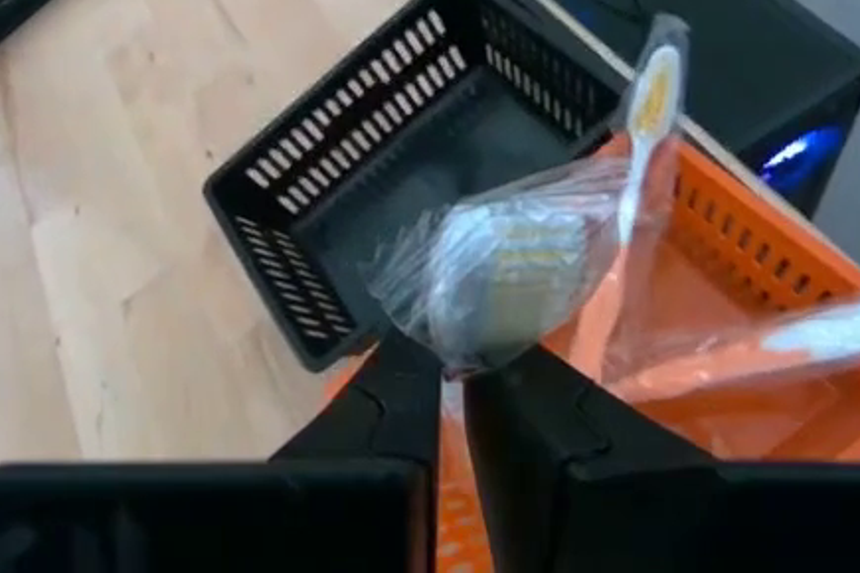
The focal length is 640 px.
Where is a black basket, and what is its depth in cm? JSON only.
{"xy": [455, 107], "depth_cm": 31.5}
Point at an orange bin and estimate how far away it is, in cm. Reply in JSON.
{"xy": [746, 265], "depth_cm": 21.2}
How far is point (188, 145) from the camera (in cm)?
38.5
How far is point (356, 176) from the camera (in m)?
0.320
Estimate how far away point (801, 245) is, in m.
0.183
